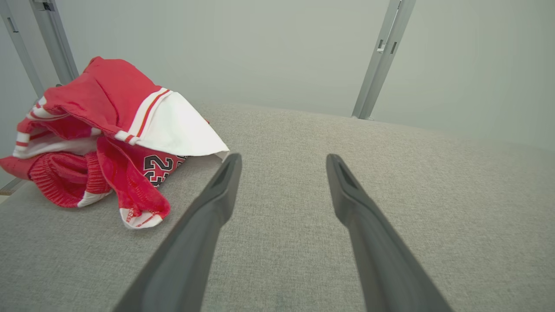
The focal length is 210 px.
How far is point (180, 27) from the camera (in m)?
0.618
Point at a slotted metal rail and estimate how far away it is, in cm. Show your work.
Position in the image: (382, 60)
Edges: (372, 54), (392, 61)
Span in the image = sqrt((392 - 372)**2 + (61 - 54)**2) = 21 px
Physical span ~ 7.0 cm
Distance = focal length * physical span / span in the image = 210 * 7.0 / 21 = 70.0 cm
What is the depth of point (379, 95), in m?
0.738
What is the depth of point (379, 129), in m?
0.426
